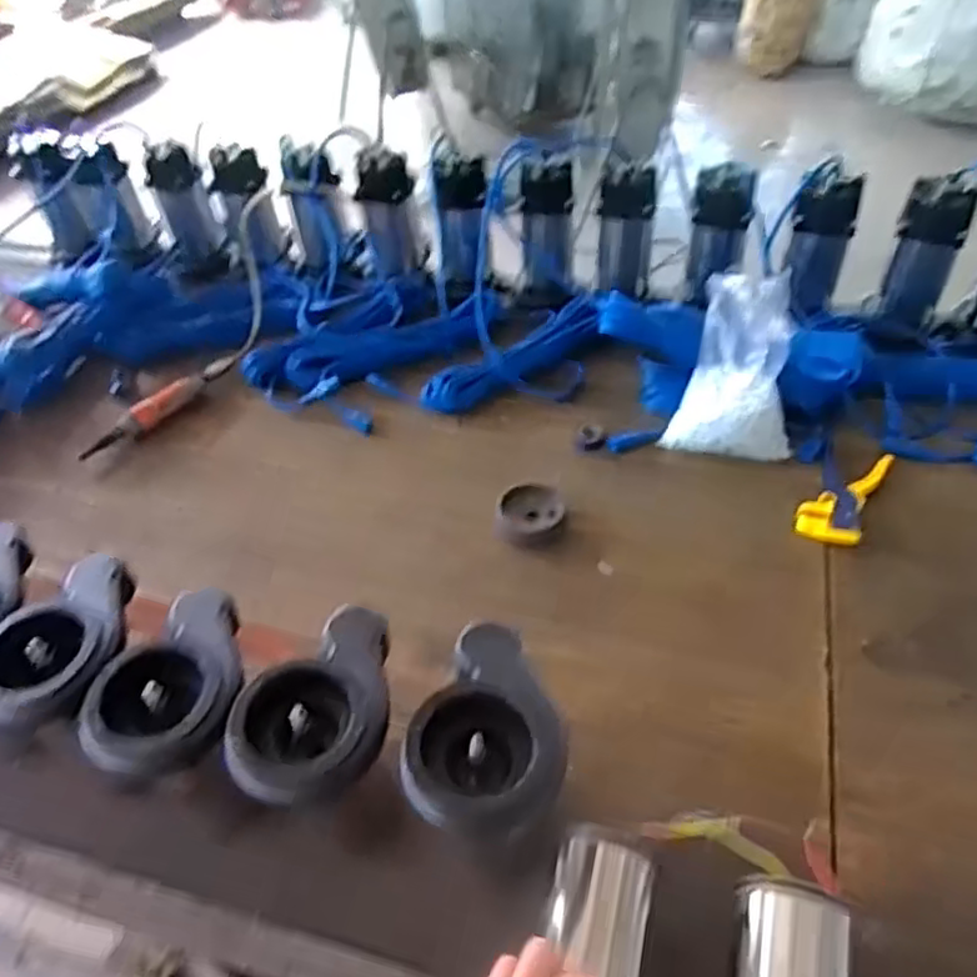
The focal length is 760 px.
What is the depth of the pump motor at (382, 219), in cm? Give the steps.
Edge pixels: (380, 145), (387, 279)
Real span ≈ 23.3 cm
Apparent span = √((387 − 380)² + (279 − 145)²) = 134 px
Distance = focal length × real span ÷ apparent span = 760 × 23.3 ÷ 134 = 132.1 cm
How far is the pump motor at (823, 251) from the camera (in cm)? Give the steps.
Edge pixels: (842, 168), (793, 313)
Real span ≈ 22.6 cm
Apparent span = √((842 − 793)² + (313 − 168)²) = 153 px
Distance = focal length × real span ÷ apparent span = 760 × 22.6 ÷ 153 = 112.3 cm
